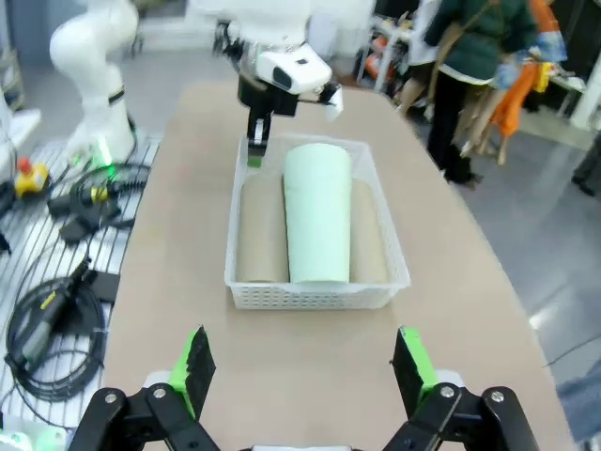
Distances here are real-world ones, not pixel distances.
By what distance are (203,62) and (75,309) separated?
323.4 cm

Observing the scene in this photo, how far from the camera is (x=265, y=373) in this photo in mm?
360

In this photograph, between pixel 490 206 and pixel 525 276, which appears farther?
pixel 490 206

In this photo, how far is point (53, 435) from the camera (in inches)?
13.72

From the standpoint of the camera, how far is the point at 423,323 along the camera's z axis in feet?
1.417

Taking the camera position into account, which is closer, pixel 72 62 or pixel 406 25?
pixel 72 62

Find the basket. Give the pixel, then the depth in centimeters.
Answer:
(319, 283), 35.9 centimeters

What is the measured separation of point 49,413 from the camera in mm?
376

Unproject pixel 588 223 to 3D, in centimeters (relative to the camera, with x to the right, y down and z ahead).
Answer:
(259.1, -13.0, 231.6)

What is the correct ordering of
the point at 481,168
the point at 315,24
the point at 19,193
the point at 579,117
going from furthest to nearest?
the point at 579,117
the point at 315,24
the point at 481,168
the point at 19,193

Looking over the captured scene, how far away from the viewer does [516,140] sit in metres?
3.097

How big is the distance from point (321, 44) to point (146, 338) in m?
3.830

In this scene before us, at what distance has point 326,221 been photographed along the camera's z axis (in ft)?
1.200

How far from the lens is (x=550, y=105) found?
162.18 inches

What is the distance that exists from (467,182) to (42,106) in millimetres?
3659

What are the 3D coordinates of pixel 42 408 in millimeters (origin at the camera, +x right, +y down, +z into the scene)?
(-414, 272, 377)

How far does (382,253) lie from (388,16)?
160.43 inches

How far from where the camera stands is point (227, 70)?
9.662ft
